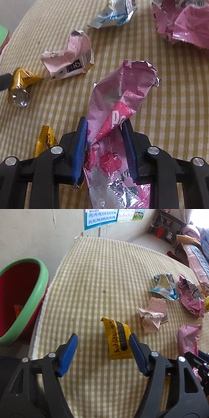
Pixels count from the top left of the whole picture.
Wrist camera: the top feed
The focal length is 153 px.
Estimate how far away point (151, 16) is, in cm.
19.8
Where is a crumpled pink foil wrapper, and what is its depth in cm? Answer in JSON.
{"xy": [123, 89], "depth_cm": 11.7}
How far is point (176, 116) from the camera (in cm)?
13.7
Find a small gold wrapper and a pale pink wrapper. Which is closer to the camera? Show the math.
Small gold wrapper: pixel (45, 141), depth: about 15.2 cm
Pale pink wrapper: pixel (69, 56), depth: about 17.6 cm
Depths: 15.2 < 17.6
Closer: small gold wrapper
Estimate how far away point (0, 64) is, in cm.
28.1
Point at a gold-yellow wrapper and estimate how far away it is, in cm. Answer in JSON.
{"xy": [22, 86], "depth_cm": 18.5}
